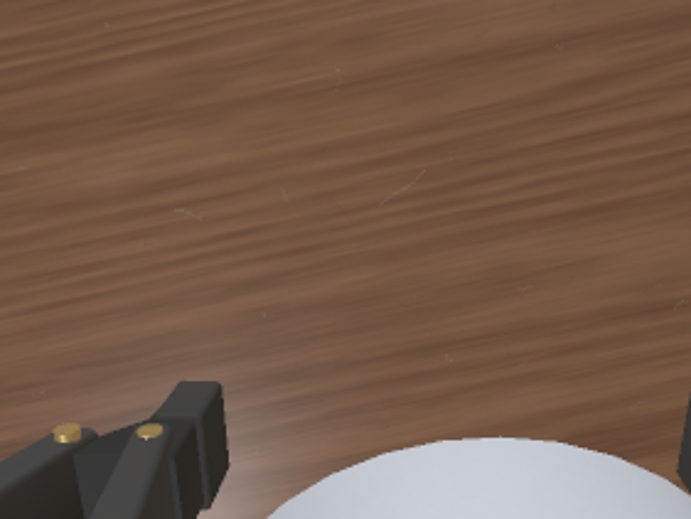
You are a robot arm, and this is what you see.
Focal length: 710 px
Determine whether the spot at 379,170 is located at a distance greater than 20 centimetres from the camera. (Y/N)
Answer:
Y.
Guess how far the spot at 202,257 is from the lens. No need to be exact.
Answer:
27 centimetres.
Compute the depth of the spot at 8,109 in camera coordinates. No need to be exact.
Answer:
26 centimetres.
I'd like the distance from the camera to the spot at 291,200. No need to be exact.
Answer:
26 centimetres.
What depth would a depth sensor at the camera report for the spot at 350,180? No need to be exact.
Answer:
26 centimetres.
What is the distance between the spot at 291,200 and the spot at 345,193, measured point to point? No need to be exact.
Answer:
2 centimetres.
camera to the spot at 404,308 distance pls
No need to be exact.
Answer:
27 centimetres.
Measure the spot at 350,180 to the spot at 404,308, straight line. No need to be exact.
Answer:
5 centimetres.
